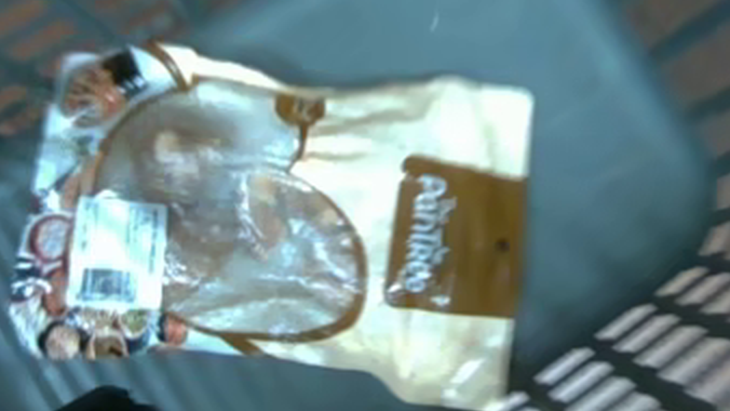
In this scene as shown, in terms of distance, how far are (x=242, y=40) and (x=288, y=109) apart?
53mm

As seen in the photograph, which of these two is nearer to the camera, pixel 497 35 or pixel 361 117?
pixel 361 117

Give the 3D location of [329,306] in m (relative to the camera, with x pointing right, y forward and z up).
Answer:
(-0.016, 0.335, -0.047)

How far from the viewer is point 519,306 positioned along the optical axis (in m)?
0.343

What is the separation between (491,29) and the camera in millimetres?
357

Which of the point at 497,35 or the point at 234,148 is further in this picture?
the point at 497,35

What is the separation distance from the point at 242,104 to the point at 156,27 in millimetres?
52

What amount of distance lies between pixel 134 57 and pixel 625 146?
24.3 centimetres

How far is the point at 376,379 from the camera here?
0.347 meters

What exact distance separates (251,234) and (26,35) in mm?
122

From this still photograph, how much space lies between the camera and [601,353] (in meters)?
0.312

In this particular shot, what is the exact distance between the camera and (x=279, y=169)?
328 millimetres

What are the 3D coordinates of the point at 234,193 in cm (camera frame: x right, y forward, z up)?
(-5.9, 33.1, 0.6)

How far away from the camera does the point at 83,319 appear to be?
0.332m

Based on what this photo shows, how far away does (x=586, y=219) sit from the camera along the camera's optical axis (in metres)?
0.347

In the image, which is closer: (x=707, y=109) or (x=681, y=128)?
(x=707, y=109)

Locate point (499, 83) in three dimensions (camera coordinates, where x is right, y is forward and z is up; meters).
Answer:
(0.070, 0.355, 0.063)

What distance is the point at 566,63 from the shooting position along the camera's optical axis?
354 mm

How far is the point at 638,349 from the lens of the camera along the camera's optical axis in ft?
0.962

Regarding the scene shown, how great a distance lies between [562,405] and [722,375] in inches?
2.89

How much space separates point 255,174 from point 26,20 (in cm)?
10.9
